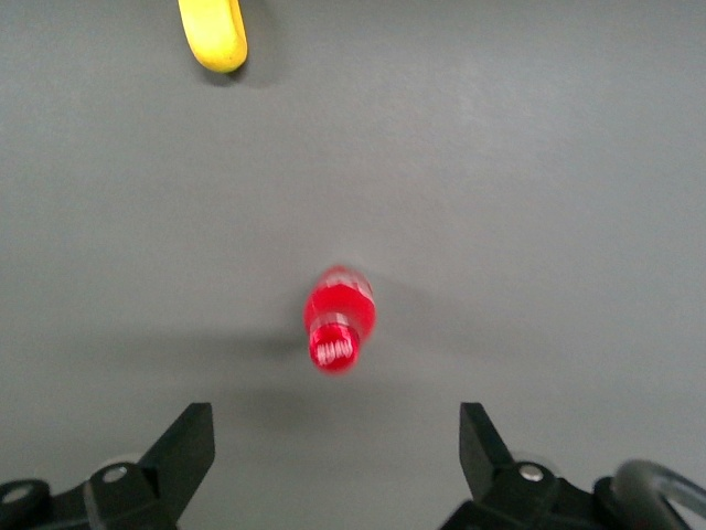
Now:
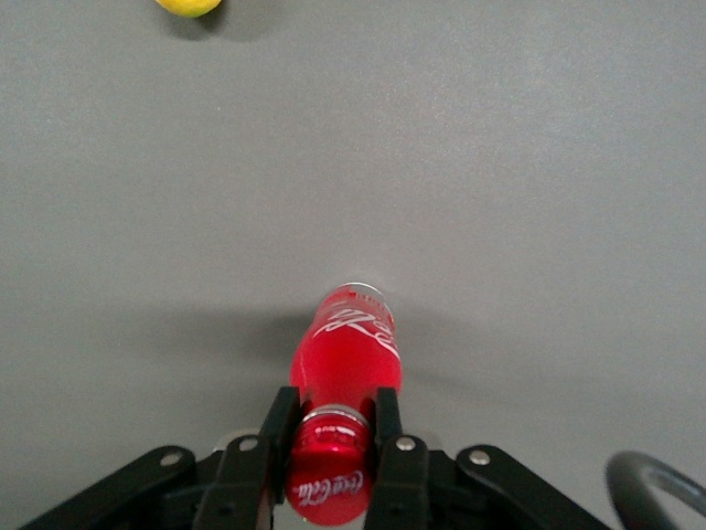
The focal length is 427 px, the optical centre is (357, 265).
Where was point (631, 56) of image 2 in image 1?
[532, 103]
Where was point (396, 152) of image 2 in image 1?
[368, 169]
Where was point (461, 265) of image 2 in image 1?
[416, 251]
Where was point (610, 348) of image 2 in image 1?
[524, 310]
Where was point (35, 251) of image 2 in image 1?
[95, 242]
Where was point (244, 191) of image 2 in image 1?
[256, 197]
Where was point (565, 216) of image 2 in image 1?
[490, 215]
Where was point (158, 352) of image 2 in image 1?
[190, 319]
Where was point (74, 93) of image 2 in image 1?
[128, 124]
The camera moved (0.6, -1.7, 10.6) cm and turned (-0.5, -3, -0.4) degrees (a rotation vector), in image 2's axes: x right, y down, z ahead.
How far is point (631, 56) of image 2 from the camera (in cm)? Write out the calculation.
In image 1: (532, 103)
Lens distortion: small
Corrected for the turn = (532, 103) rotated by (0.5, 3, 0.4) degrees = (561, 96)
Disparity in x = 561 - 631 = -70 px
Pixels from centre = 561 - 357 = 204 px
Depth = (focal length * move right - pixels from centre * move ahead) / disparity = (427 * 0.6 - 204 * 10.6) / (-70) = (256.2 - 2162.4) / (-70) = -1906.2 / (-70) = 27.2 cm
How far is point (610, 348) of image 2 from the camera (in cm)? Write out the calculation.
In image 1: (524, 310)
Lens distortion: small
Corrected for the turn = (524, 310) rotated by (0.5, 3, 0.4) degrees = (550, 308)
Disparity in x = 550 - 610 = -60 px
Pixels from centre = 550 - 357 = 193 px
Depth = (focal length * move right - pixels from centre * move ahead) / disparity = (427 * 0.6 - 193 * 10.6) / (-60) = (256.2 - 2045.8) / (-60) = -1789.6 / (-60) = 29.8 cm
